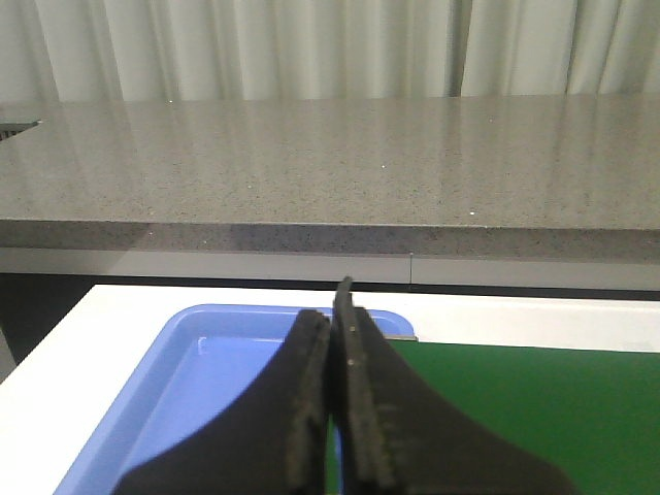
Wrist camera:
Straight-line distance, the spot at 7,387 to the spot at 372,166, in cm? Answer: 51.8 centimeters
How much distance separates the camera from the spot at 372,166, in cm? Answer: 75.2 centimeters
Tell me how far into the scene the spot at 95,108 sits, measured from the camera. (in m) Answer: 1.144 meters
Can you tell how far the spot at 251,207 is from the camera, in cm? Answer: 64.0 centimeters
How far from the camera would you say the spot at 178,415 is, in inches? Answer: 18.2 inches
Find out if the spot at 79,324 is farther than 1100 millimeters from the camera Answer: no
